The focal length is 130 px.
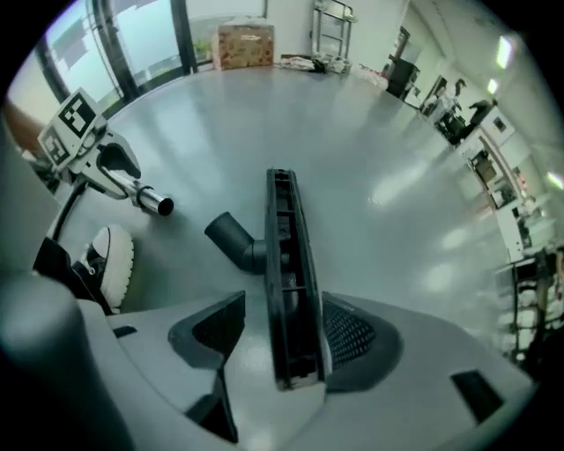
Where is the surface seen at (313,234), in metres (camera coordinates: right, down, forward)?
(0.048, 0.010, 0.198)

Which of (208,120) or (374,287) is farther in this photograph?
(208,120)

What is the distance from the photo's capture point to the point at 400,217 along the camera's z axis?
223mm

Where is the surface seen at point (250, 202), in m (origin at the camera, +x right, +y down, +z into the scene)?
(-0.051, -0.043, 0.213)

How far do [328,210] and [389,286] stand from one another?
16.4 centimetres

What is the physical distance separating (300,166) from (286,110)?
0.28 meters

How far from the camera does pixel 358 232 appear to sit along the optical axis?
0.666ft

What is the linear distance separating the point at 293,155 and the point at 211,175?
17.0 cm

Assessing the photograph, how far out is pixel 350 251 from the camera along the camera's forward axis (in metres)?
0.19

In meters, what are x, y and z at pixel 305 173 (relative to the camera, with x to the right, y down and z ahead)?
(0.046, -0.104, 0.243)

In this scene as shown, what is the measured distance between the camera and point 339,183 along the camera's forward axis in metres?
0.24

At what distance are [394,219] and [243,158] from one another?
33.0cm

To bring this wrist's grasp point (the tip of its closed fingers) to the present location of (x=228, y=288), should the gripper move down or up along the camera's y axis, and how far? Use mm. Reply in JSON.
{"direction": "down", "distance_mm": 28}

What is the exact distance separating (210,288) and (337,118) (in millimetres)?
575

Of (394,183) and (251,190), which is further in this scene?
(394,183)

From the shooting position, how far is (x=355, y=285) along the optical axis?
0.564 feet

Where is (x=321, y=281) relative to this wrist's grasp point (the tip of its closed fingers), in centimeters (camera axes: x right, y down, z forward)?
(6.2, 2.1, 6.7)

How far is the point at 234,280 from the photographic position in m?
0.17

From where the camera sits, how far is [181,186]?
0.724 feet

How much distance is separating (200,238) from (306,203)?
17.8cm

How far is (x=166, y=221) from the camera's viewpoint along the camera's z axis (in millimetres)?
193

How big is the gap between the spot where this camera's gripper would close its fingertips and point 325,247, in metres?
0.11

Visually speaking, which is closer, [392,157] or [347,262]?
[347,262]

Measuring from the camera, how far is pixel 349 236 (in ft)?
0.66

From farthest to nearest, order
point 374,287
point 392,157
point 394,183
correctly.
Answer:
1. point 392,157
2. point 394,183
3. point 374,287

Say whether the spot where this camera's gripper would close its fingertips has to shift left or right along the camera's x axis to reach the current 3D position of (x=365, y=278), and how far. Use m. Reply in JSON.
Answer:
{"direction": "right", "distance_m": 0.134}

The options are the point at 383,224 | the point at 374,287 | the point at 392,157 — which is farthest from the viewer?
the point at 392,157
